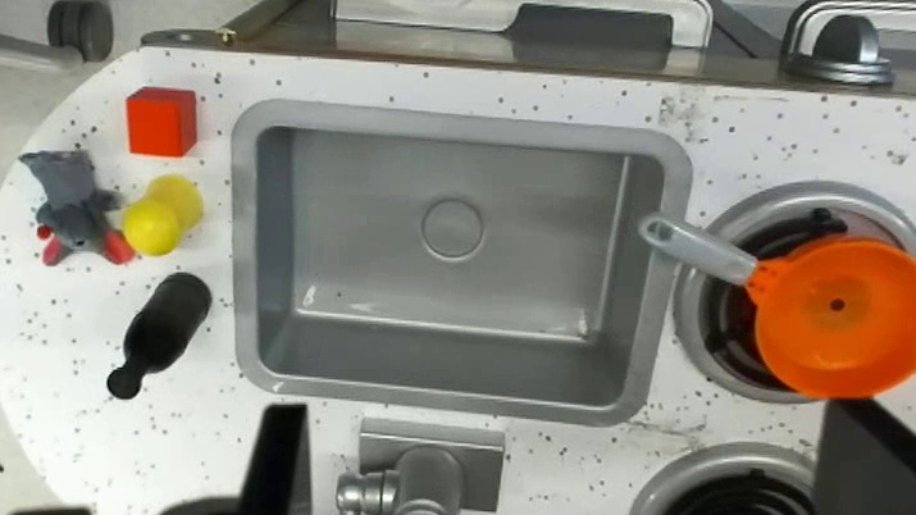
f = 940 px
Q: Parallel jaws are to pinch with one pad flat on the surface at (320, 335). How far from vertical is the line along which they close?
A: 78°
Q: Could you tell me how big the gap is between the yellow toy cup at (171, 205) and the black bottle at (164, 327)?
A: 3 centimetres
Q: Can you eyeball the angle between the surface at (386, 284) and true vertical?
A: 88°
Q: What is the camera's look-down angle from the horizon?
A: 68°
